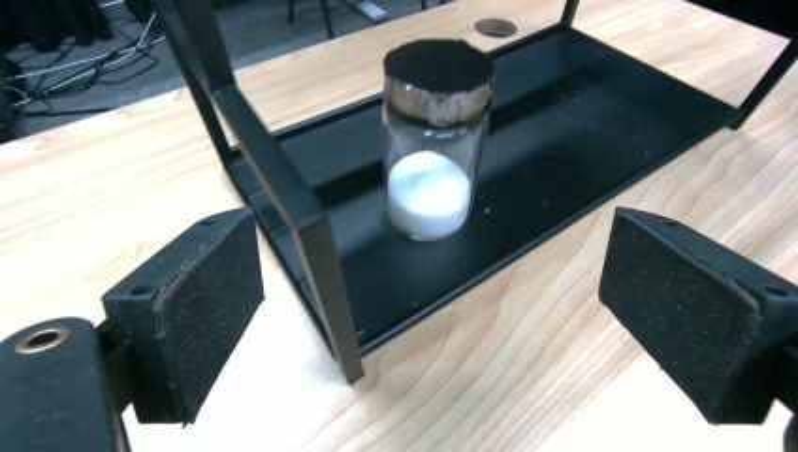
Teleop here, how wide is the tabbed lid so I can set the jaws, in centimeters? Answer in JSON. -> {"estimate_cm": 4.9}
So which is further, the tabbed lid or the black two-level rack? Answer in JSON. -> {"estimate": "black two-level rack"}
